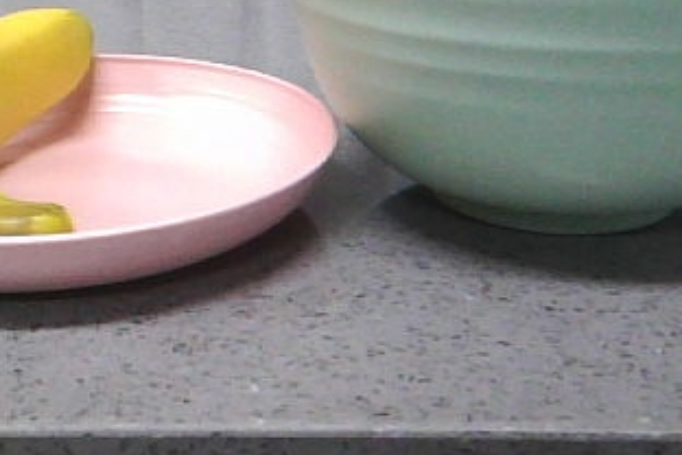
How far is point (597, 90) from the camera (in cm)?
28.3
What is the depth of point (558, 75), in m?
0.28
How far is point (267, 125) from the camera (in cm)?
42.3
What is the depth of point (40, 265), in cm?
28.4
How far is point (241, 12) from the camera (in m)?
0.86
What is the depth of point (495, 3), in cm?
27.8
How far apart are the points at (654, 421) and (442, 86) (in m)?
0.11
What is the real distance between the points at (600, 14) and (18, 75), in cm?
21.4
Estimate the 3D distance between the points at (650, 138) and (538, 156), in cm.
3.0
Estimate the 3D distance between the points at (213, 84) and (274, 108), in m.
0.04
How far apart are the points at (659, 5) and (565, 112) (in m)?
0.04
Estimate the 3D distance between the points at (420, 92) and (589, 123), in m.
0.05
